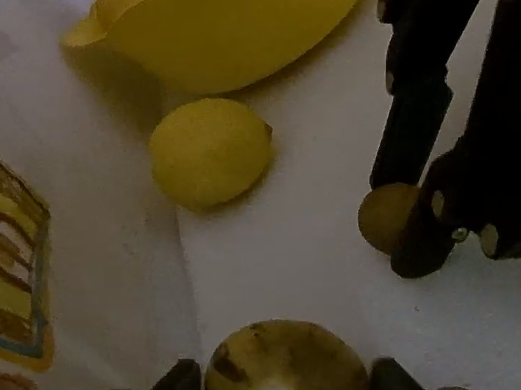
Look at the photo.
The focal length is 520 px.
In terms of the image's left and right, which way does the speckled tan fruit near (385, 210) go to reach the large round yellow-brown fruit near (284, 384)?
left

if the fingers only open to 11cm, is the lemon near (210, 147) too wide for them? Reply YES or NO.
NO

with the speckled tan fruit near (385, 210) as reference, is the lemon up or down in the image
up

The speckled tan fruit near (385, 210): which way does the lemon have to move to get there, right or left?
right

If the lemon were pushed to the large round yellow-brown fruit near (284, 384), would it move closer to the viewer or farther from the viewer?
closer

